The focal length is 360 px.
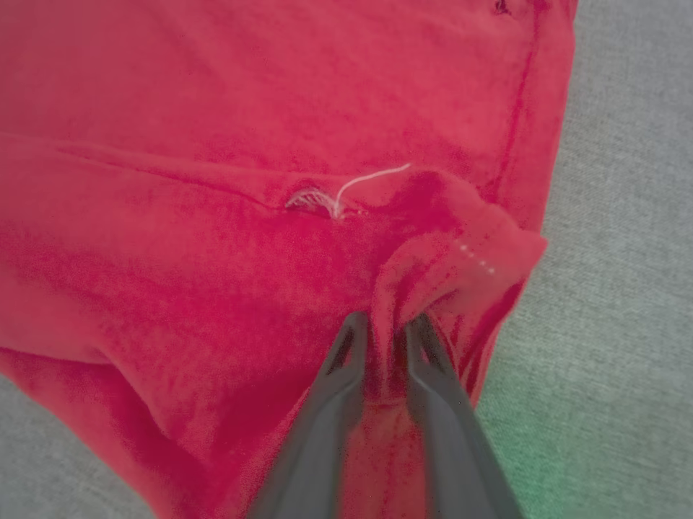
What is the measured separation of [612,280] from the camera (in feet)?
0.36

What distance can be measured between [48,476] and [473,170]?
16.9cm

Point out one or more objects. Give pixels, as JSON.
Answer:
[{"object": "loose white thread", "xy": [380, 174]}]

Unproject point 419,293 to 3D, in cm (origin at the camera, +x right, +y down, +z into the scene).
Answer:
(1.9, 0.9, 9.3)

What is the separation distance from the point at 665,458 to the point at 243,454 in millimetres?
124

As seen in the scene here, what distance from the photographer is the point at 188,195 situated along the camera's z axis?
12.3cm

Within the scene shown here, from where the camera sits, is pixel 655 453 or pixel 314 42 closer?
pixel 655 453

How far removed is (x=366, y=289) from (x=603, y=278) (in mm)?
79

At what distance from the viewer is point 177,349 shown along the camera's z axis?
0.11 meters

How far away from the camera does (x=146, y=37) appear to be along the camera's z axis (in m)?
0.14

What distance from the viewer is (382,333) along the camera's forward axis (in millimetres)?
93

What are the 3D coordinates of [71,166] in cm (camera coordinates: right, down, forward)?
(-9.5, -3.2, 13.0)

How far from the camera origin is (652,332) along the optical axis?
105 mm

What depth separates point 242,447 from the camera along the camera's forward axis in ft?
0.34

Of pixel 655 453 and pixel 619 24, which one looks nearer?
pixel 655 453

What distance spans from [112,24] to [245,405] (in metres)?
0.16

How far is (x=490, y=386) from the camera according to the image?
106mm
